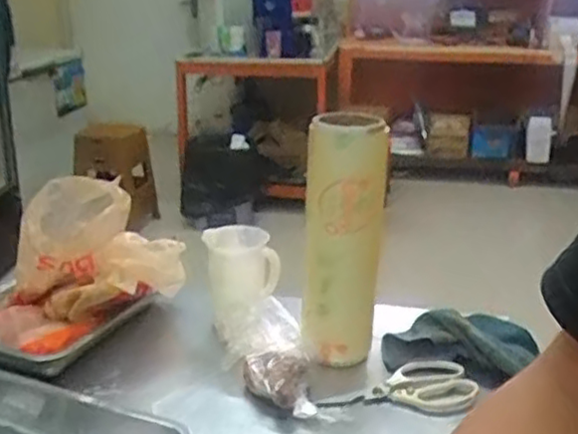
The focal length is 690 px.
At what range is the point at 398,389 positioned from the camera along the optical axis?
0.83 m

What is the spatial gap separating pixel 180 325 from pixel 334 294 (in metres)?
0.23

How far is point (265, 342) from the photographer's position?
2.869 ft

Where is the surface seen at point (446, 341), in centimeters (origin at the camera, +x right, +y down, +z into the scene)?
(20.6, 16.4, 91.8)

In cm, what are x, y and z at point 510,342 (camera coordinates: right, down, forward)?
(28.2, 16.0, 89.5)

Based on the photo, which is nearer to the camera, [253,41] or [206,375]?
[206,375]

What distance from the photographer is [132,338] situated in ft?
2.98

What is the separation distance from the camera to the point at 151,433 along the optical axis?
728 millimetres

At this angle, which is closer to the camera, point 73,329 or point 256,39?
point 73,329

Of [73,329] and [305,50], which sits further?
[305,50]

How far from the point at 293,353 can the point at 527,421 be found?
1.520 feet

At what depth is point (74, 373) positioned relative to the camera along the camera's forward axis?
839 mm

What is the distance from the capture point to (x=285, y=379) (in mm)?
813

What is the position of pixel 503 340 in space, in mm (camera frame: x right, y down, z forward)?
(274, 158, 898)

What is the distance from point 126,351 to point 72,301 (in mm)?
97

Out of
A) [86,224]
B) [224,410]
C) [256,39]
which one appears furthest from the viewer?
[256,39]

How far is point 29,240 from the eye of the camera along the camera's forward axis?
865mm

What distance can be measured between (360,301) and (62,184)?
415mm

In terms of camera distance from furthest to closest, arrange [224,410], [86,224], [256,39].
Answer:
[256,39], [86,224], [224,410]

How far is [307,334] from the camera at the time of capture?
2.810 ft

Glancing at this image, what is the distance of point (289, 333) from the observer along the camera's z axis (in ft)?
2.90

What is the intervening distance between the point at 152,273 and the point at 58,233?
0.443 feet

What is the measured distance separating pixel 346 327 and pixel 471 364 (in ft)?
0.53
